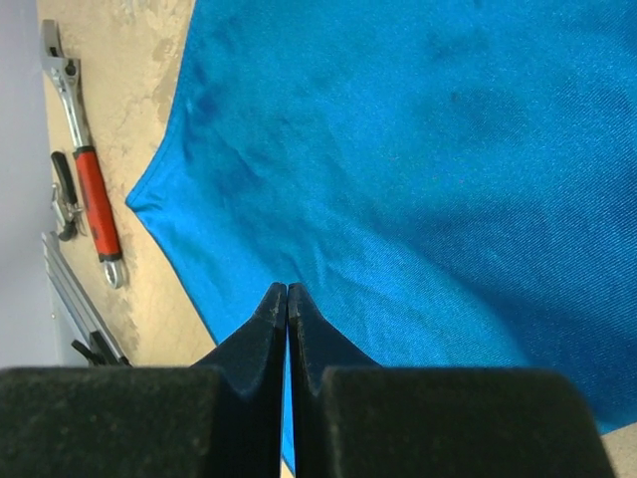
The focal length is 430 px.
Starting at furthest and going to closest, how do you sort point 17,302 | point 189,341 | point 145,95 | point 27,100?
point 17,302 → point 27,100 → point 189,341 → point 145,95

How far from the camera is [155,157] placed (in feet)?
0.90

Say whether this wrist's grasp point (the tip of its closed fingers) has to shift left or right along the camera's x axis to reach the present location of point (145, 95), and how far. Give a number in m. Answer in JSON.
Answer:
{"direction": "left", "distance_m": 0.110}

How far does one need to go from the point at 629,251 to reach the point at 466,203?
0.05 m

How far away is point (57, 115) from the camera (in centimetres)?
44.4

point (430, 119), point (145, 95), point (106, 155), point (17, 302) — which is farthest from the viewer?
point (17, 302)

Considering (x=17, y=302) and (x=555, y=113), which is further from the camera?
(x=17, y=302)

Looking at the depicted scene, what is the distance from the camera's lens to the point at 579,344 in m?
0.13

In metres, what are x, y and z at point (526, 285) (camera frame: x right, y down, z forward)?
(0.064, 0.014, 0.137)

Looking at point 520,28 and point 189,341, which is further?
point 189,341

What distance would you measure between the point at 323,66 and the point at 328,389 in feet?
0.54

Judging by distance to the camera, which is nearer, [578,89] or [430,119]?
[578,89]

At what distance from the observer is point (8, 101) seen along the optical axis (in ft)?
1.57

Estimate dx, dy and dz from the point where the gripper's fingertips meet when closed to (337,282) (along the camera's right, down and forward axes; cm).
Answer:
(1.9, 0.2, 4.8)

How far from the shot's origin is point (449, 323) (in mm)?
159

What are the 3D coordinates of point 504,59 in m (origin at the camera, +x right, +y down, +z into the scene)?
(0.053, -0.052, 0.128)

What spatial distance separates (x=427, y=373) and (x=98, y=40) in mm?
390

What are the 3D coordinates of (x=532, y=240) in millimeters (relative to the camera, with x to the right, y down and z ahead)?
(64, 1, 133)

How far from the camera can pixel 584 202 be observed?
121mm

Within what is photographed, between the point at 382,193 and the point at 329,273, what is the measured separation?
0.160ft

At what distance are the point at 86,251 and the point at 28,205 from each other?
160 millimetres

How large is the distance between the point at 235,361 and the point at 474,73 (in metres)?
0.11

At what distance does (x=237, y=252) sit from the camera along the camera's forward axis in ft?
0.80

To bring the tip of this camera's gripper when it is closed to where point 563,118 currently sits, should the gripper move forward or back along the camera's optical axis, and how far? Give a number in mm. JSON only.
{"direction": "back", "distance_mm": 29}

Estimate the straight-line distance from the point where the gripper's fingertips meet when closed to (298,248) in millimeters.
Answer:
64

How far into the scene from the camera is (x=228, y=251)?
0.25 meters

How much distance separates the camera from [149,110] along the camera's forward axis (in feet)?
0.97
